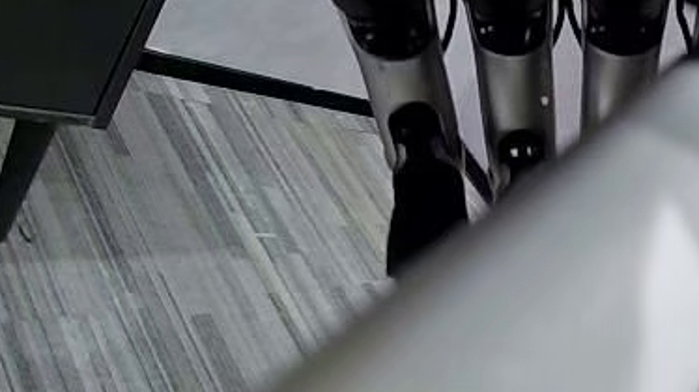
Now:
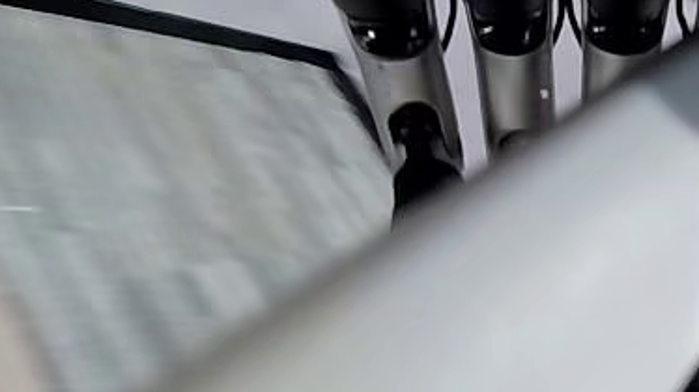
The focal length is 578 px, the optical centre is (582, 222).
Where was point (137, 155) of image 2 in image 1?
[329, 195]
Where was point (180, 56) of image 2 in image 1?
[346, 120]
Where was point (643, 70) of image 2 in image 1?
on the gripper
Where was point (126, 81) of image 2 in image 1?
[314, 140]
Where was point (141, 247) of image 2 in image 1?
[339, 262]
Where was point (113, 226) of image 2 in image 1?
[320, 247]
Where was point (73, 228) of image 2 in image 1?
[297, 247]
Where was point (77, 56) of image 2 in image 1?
[282, 122]
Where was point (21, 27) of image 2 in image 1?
[245, 101]
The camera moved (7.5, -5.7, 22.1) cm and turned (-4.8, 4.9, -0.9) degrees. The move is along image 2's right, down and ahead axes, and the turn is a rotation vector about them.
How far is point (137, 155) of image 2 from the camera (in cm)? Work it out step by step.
Same point in image 1: (329, 195)
Lens distortion: small
Corrected for the turn = (329, 195) rotated by (4.8, -4.9, 0.9) degrees = (266, 139)
Parallax in x = 266 - 137 = 129 px
Pixels from centre = 266 - 582 = -316 px
Depth = (focal length * move right - pixels from centre * move ahead) / parallax = (578 * 7.5 - (-316) * 22.1) / 129 = (4335 - (-6983.6)) / 129 = 11318.6 / 129 = 87.7 cm
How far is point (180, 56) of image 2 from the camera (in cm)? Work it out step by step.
Same point in image 1: (346, 120)
Lens distortion: small
Corrected for the turn = (346, 120) rotated by (4.8, -4.9, 0.9) degrees = (283, 60)
Parallax in x = 283 - 180 = 103 px
Pixels from centre = 283 - 582 = -299 px
Depth = (focal length * move right - pixels from centre * move ahead) / parallax = (578 * 7.5 - (-299) * 22.1) / 103 = (4335 - (-6607.9)) / 103 = 10942.9 / 103 = 106.2 cm
